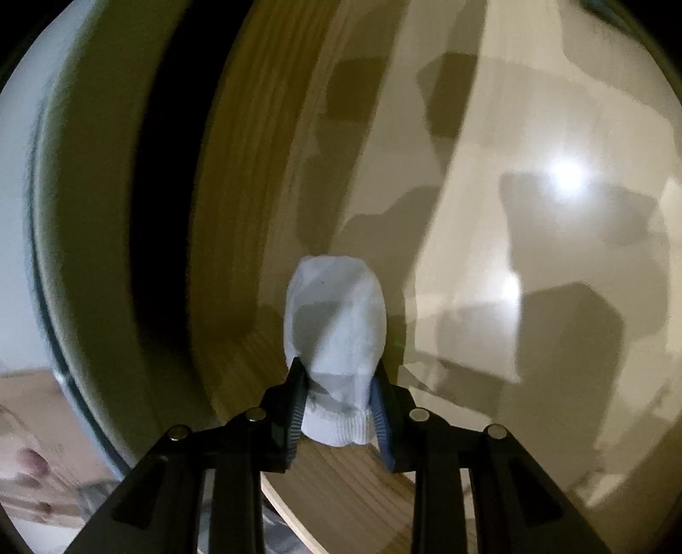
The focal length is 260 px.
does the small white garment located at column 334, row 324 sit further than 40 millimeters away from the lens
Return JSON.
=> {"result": true}
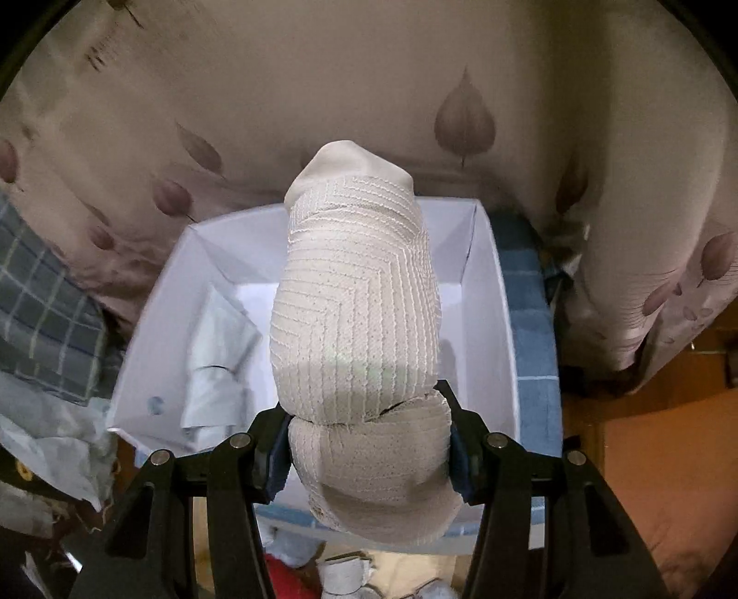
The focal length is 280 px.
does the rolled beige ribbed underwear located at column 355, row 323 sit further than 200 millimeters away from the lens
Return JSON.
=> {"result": false}
